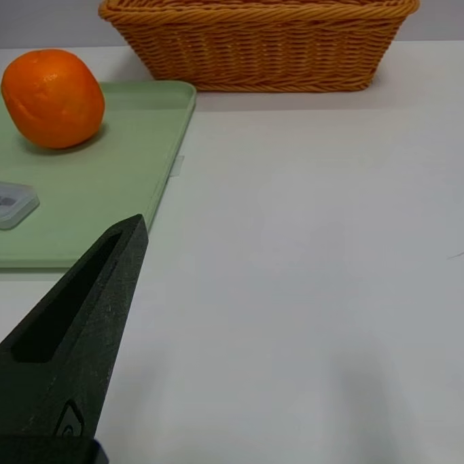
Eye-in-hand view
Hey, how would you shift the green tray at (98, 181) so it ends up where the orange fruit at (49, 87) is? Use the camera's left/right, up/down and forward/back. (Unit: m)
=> Left by 0.034 meters, up by 0.069 meters, back by 0.007 meters.
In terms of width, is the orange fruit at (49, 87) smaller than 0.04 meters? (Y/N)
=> N.
